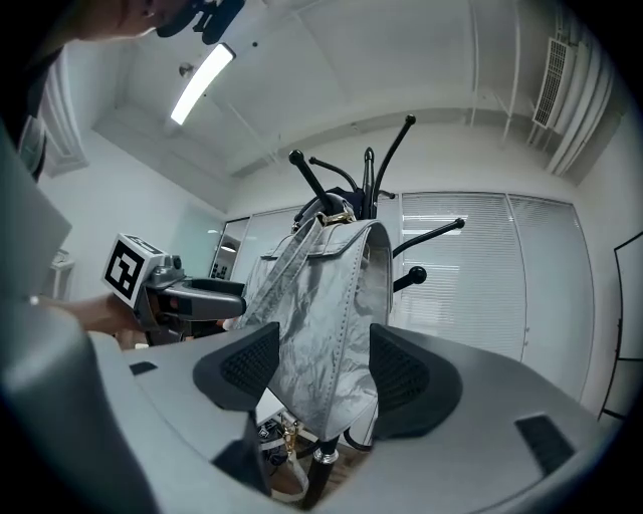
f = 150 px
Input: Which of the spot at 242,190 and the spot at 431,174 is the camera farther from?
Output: spot at 242,190
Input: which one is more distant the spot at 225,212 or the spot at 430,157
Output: spot at 225,212
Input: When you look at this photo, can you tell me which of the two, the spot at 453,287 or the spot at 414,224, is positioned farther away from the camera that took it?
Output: spot at 414,224
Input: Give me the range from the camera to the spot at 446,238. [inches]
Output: 36.4
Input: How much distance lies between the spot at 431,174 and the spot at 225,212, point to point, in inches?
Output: 113.6
